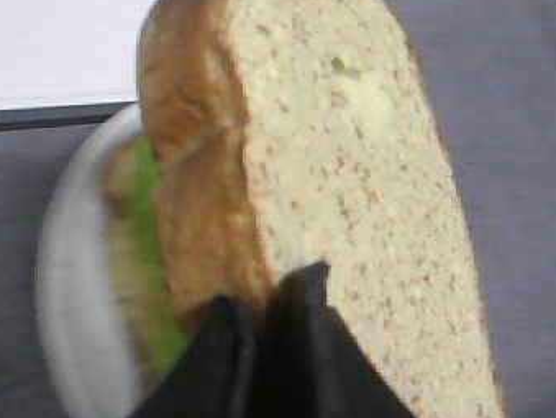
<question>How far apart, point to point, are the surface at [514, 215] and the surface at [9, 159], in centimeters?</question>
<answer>33.2 cm</answer>
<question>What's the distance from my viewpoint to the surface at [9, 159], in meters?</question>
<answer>0.307 m</answer>
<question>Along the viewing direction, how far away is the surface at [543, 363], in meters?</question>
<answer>0.477 m</answer>
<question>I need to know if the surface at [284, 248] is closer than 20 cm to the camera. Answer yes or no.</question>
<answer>yes</answer>
